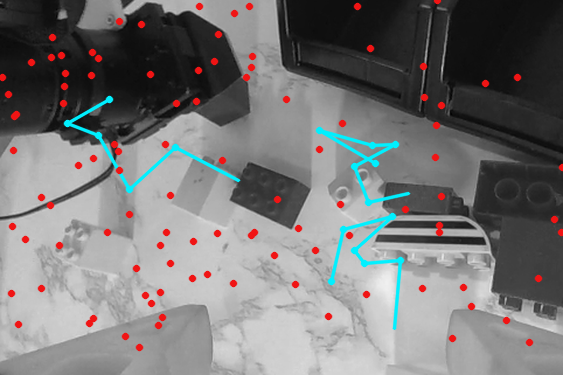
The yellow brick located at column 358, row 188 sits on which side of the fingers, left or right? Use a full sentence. From the hand's current position, the yellow brick located at column 358, row 188 is to the right.
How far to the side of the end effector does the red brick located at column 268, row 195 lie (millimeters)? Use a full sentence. For the fingers to line up with the red brick located at column 268, row 195, the hand should shift 43 millimeters left.
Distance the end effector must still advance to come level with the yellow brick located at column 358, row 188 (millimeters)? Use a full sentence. The forward distance from the fingertips along the tool axis to the yellow brick located at column 358, row 188 is 172 millimeters.
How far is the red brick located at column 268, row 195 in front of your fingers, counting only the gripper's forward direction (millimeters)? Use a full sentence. Along the gripper's pointing direction, the red brick located at column 268, row 195 lies ahead of the fingertips by 204 millimeters.
